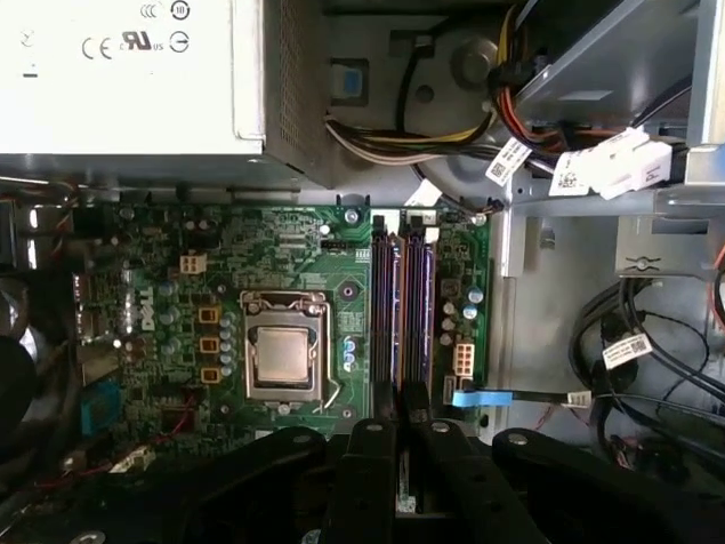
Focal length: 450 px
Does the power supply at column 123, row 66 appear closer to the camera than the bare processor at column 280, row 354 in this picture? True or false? True.
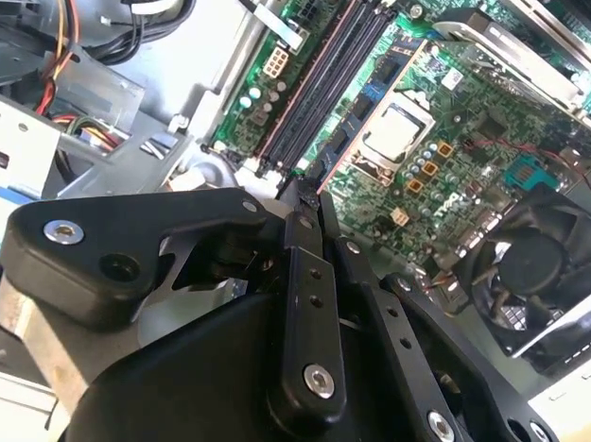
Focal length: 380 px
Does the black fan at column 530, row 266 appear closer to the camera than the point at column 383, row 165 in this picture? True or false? True.
